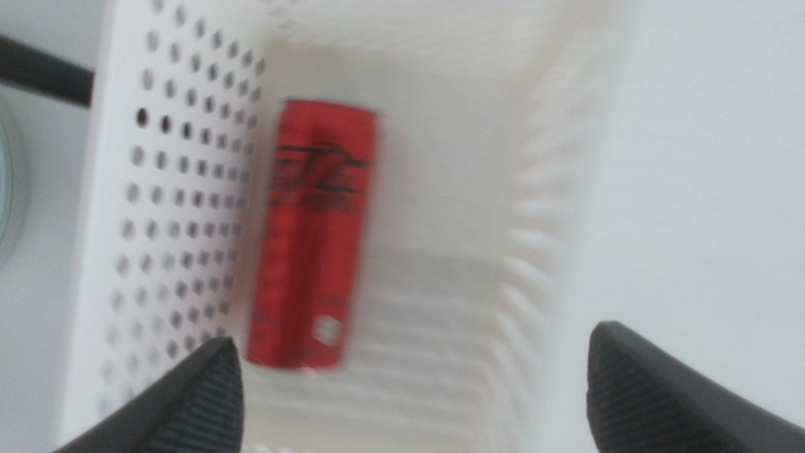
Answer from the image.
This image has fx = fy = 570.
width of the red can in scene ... 4.6 cm
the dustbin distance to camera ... 23.2 cm
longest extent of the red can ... 12.6 cm
